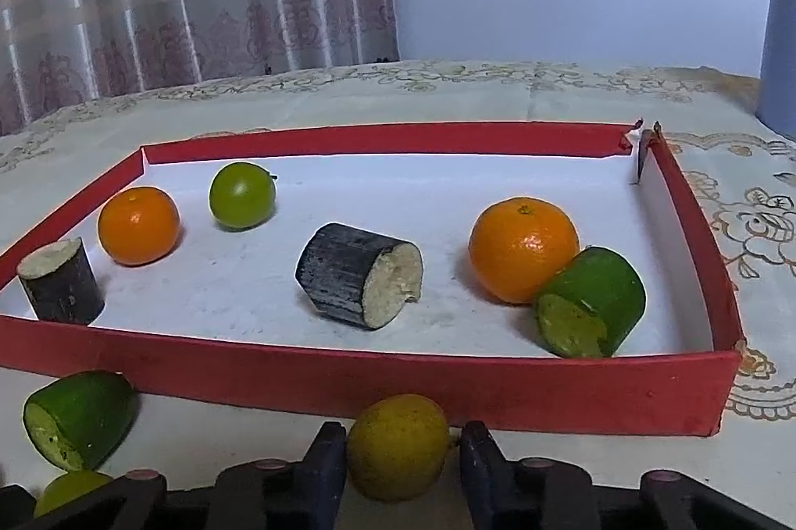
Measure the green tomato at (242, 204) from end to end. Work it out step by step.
Physical span ~ 3.4 cm
Edges: (242, 161), (242, 229)
Span in the image = 229 - 161 = 68 px
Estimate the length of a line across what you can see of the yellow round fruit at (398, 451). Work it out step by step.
Physical span ~ 2.6 cm
Edges: (390, 397), (407, 500)
Span in the image = sqrt((407 - 390)**2 + (500 - 397)**2) = 104 px
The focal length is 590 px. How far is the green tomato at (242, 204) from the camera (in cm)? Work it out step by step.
Distance = focal length * physical span / span in the image = 590 * 3.4 / 68 = 29.5 cm
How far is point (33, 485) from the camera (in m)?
0.162
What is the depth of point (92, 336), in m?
0.180
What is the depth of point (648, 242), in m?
0.251
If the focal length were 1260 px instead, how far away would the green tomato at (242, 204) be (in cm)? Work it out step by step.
Distance = focal length * physical span / span in the image = 1260 * 3.4 / 68 = 63.0 cm
